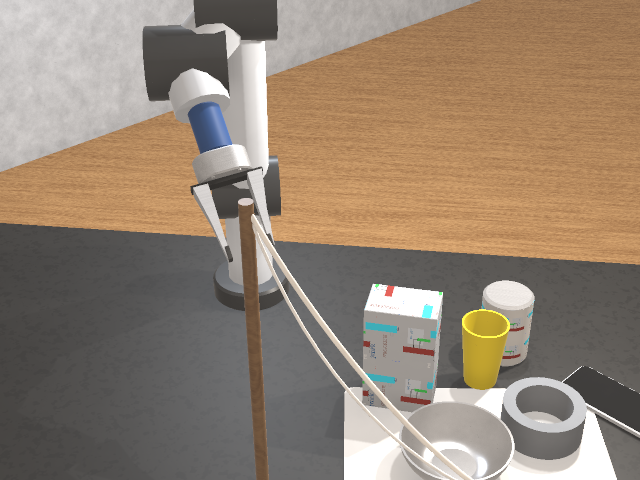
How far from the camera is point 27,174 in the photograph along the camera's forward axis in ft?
11.05

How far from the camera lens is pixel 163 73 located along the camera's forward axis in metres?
1.14

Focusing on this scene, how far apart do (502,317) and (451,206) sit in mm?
1867

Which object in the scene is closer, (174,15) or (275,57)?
(174,15)

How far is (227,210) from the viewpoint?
1.39 meters

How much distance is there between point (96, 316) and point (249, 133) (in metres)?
0.42

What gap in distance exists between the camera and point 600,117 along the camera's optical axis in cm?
375.9

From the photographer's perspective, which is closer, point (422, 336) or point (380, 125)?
point (422, 336)

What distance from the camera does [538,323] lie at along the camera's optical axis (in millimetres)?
1440

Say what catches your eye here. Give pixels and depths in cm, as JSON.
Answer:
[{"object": "bowl", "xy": [458, 441], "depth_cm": 120.5}, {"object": "can", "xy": [516, 313], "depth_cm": 129.5}]

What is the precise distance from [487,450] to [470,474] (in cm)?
4.5

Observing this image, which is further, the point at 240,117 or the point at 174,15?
the point at 174,15

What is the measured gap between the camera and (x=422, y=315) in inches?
46.45

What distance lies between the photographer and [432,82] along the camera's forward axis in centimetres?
411.3

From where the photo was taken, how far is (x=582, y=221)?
302.9cm

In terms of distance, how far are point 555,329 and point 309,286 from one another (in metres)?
0.41

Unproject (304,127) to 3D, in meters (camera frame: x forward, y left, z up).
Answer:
(3.704, 0.064, 0.461)

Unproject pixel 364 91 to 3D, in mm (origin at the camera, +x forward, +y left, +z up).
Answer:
(4029, -198, 662)
